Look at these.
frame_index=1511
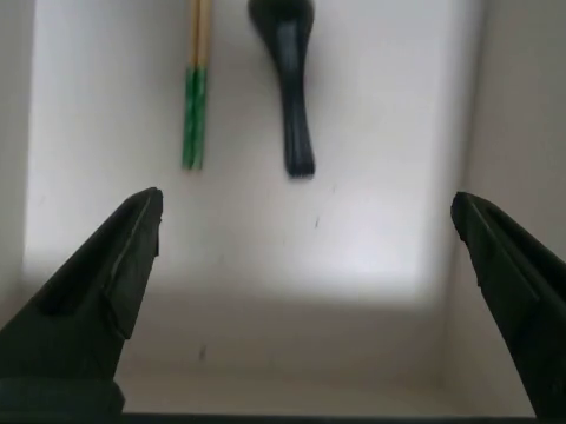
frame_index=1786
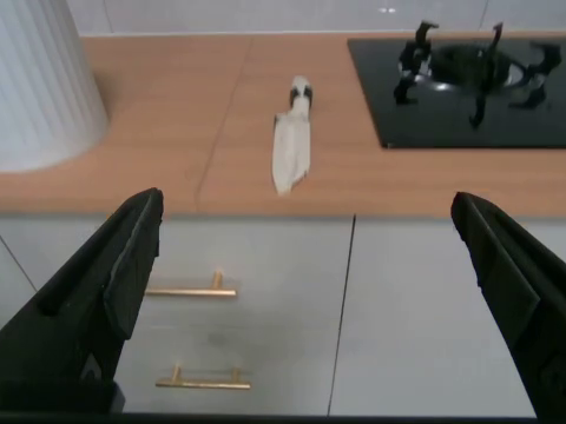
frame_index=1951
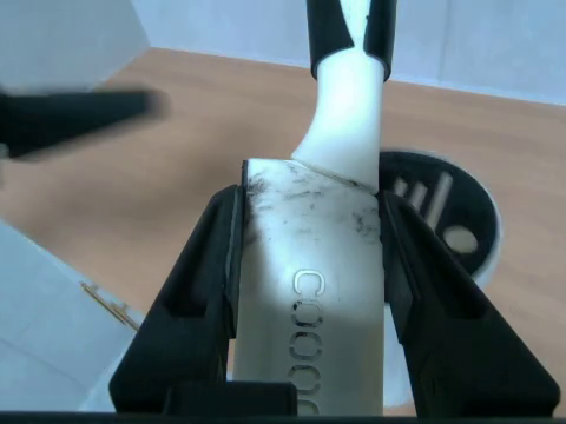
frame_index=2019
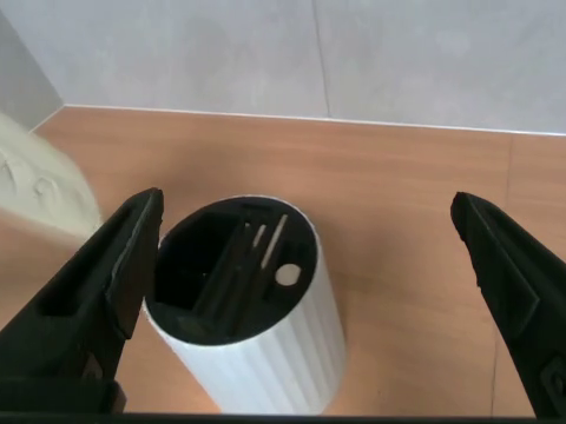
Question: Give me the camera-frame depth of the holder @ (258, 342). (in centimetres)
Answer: Roughly 26.3 cm.

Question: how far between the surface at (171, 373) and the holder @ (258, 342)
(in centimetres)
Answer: roughly 26.6 cm

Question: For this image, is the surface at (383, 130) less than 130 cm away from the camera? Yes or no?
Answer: Yes

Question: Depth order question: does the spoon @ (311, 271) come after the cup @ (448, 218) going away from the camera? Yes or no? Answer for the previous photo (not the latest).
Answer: No

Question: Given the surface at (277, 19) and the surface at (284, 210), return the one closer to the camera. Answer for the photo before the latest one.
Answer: The surface at (284, 210) is the nearer one.

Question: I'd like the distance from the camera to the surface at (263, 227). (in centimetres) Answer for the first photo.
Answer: The depth is 27.5 cm.

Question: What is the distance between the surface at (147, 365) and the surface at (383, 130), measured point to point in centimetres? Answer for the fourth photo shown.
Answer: Roughly 53.5 cm.

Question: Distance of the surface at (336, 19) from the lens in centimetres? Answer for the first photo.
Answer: 25.0 cm.

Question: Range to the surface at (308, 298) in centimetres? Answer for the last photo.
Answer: Somewhere near 27.9 cm.

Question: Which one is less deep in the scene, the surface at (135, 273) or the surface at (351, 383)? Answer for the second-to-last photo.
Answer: The surface at (351, 383).

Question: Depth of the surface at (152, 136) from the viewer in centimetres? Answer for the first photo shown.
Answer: The surface at (152, 136) sits about 26.7 cm away.

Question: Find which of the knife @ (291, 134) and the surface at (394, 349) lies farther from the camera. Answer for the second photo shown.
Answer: The surface at (394, 349) is further away.

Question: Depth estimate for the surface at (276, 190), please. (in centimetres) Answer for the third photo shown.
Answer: The surface at (276, 190) sits about 13.0 cm away.

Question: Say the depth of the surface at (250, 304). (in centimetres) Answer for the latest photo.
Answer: Its depth is about 28.0 cm.

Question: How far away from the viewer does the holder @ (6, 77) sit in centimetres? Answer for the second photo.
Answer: 34.8 cm, roughly.

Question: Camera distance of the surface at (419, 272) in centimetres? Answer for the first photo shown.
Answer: Somewhere near 28.8 cm.

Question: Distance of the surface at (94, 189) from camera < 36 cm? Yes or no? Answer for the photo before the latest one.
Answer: No

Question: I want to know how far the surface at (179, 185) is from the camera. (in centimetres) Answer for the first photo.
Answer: I'd estimate 27.6 cm.

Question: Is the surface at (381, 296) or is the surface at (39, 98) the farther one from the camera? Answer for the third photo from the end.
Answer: Farther: the surface at (381, 296)

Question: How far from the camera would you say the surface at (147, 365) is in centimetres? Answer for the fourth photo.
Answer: I'd say 48.6 cm.

